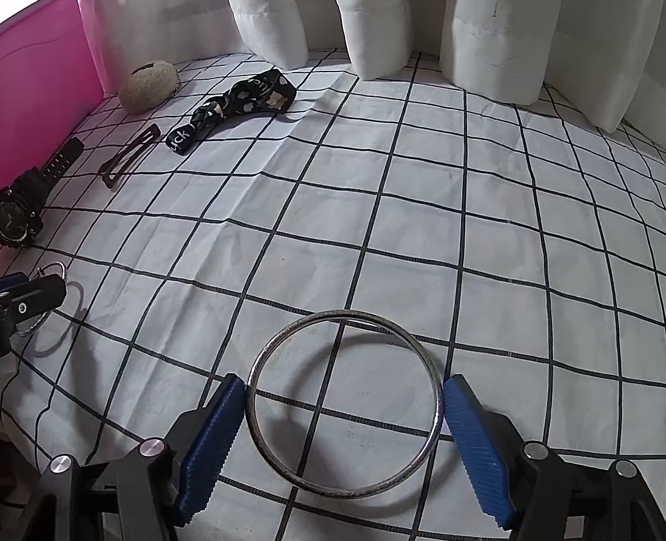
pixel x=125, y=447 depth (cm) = 11.3
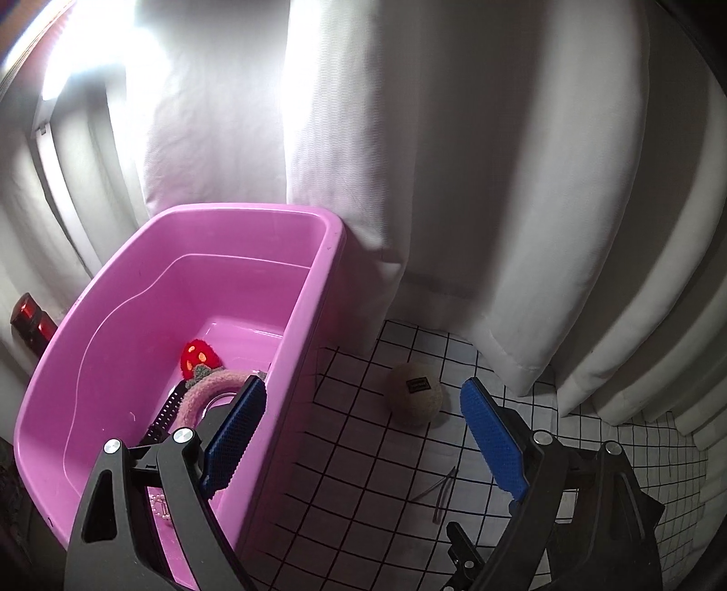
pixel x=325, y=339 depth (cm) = 37.2
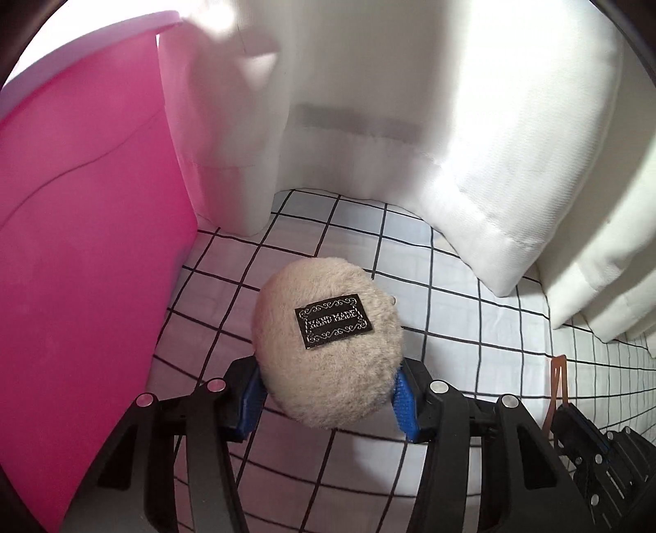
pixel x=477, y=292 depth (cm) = 18.6
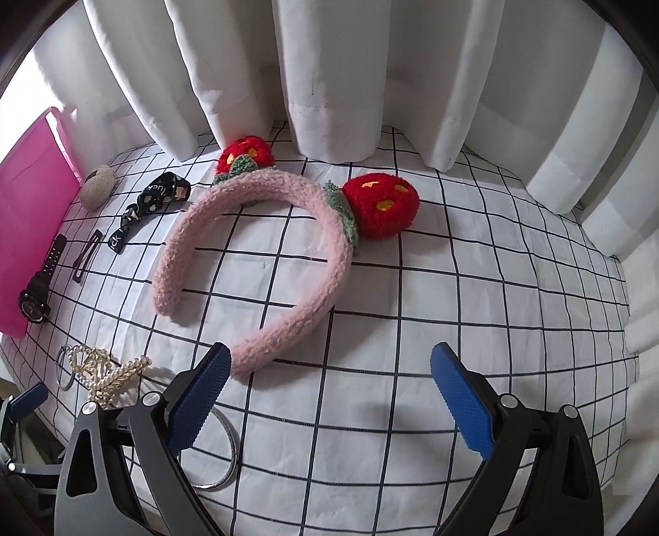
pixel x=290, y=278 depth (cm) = 18.5
